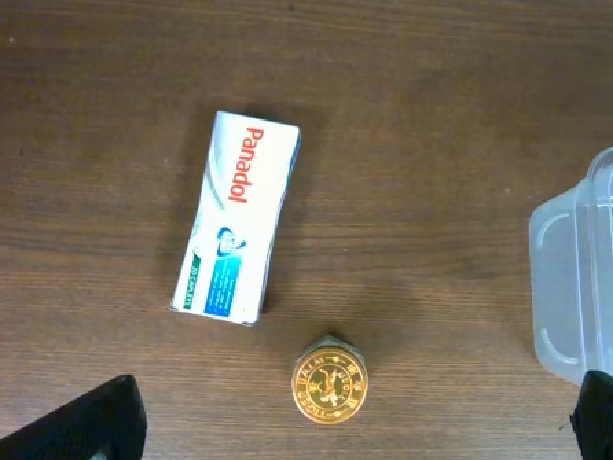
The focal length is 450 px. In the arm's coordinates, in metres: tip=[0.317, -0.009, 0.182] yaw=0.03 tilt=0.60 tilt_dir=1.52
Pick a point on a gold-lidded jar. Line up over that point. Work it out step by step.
Gold-lidded jar: at (330, 376)
Going straight down, the gripper lands at: (346, 335)
Offset right in the image ≈ -0.009 m
Offset up in the image ≈ -0.018 m
Image right, in the arm's axes = (cos(yaw), sin(yaw)) = (cos(0.03), sin(0.03)) = (1.000, 0.030)
Image up, in the arm's axes = (-sin(yaw), cos(yaw)) = (-0.030, 1.000)
Move = offset right × image right + offset up × image up = -0.009 × (1.000, 0.030) + (-0.018) × (-0.030, 1.000) = (-0.008, -0.018) m
Goal = tip + move = (0.317, -0.009) + (-0.008, -0.018) = (0.309, -0.027) m
Distance to move = √((-0.008)² + (-0.018)²) = 0.01970 m
Lined up before moving (within 0.02 m)? 0.01970 < 0.02, so yes
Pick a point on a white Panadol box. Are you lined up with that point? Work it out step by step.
White Panadol box: at (254, 143)
Going straight down, the gripper lands at: (346, 335)
Offset right in the image ≈ -0.057 m
Offset up in the image ≈ 0.115 m
Image right, in the arm's axes = (cos(yaw), sin(yaw)) = (cos(0.03), sin(0.03)) = (1.000, 0.030)
Image up, in the arm's axes = (-sin(yaw), cos(yaw)) = (-0.030, 1.000)
Move = offset right × image right + offset up × image up = -0.057 × (1.000, 0.030) + 0.115 × (-0.030, 1.000) = (-0.060, 0.113) m
Goal = tip + move = (0.317, -0.009) + (-0.060, 0.113) = (0.257, 0.104) m
Distance to move = √((-0.060)² + 0.113²) = 0.128 m
Lined up (within 0.02 m)? 0.128 ≥ 0.02, so no
